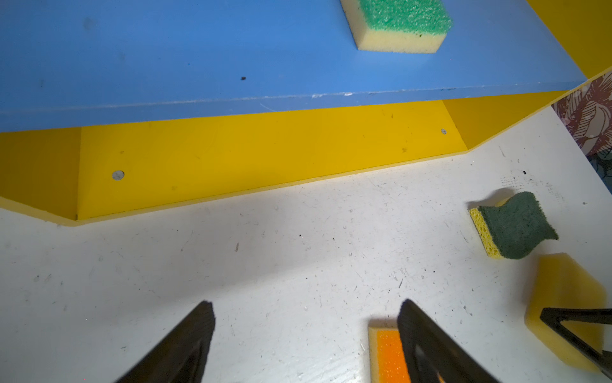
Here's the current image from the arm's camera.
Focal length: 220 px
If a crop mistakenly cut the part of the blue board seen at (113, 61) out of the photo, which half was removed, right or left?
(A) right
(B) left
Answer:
B
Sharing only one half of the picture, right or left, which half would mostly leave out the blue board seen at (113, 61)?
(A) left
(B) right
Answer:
B
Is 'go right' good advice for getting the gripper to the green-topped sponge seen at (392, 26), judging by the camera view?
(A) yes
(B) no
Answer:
A
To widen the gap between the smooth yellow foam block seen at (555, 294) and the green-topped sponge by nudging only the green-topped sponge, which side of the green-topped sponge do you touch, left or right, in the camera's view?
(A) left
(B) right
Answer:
B
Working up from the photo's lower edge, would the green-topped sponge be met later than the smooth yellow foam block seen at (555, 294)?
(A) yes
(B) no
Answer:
A
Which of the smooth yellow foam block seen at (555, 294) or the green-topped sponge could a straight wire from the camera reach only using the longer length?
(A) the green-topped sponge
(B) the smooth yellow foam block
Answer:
B
